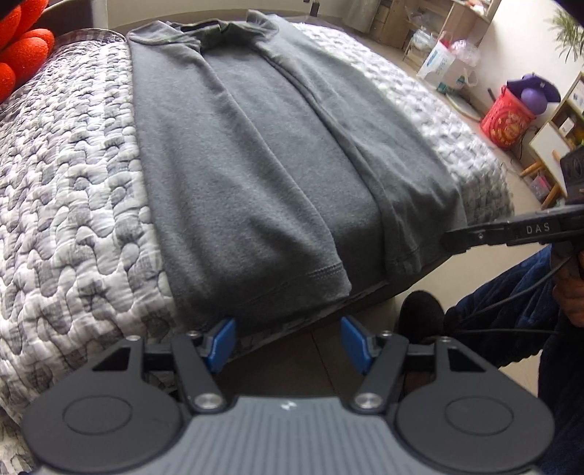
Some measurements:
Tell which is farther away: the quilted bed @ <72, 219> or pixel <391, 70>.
Pixel <391, 70>

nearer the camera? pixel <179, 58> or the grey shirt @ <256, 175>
The grey shirt @ <256, 175>

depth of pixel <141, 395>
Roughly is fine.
About 2 inches

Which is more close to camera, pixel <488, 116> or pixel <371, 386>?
Pixel <371, 386>

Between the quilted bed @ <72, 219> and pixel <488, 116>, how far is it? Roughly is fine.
About 76 inches

